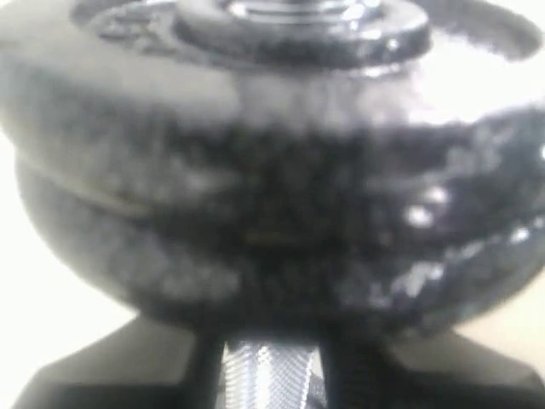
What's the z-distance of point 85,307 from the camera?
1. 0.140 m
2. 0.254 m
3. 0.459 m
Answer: 2.
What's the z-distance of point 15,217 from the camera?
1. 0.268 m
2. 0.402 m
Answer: 1.
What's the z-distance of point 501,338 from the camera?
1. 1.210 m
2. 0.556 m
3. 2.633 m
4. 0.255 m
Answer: 4.
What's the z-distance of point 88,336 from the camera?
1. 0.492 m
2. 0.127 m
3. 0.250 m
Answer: 3.
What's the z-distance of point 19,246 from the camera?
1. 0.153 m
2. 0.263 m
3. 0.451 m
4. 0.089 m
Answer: 2.
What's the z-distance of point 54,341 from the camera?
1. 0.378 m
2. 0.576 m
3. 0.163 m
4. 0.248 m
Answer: 4.
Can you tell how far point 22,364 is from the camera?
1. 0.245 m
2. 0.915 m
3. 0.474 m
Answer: 1.
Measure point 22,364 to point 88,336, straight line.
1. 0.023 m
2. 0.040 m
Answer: 2.
